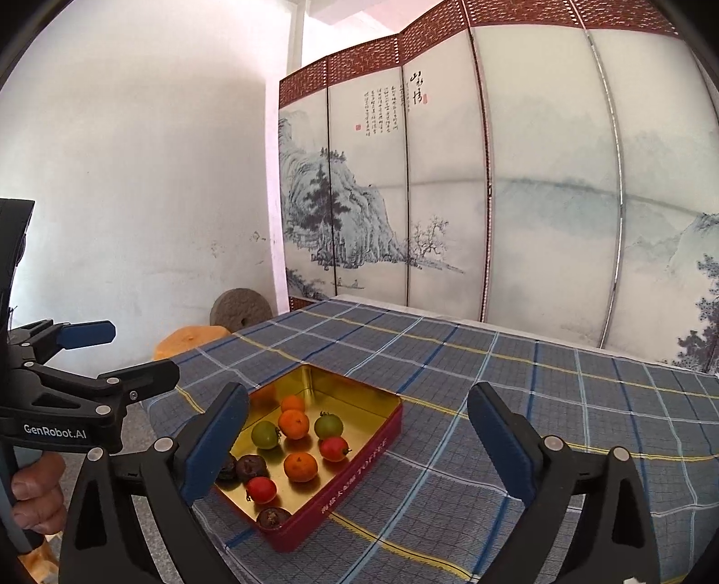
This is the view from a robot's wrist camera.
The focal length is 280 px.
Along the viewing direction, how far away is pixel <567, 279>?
About 76 cm.
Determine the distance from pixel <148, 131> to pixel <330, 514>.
About 195 cm.
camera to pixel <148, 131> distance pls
Pixel <148, 131> sits about 111 cm away.
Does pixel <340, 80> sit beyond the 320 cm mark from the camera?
No
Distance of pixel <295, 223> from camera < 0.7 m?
No
